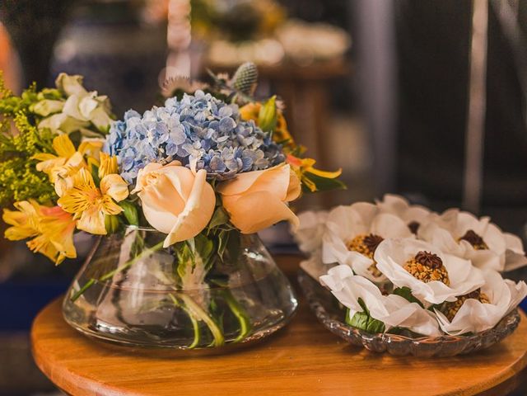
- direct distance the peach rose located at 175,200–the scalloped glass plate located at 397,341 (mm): 223
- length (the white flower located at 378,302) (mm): 109
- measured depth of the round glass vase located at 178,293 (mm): 947
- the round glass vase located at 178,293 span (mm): 198
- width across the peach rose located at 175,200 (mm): 68
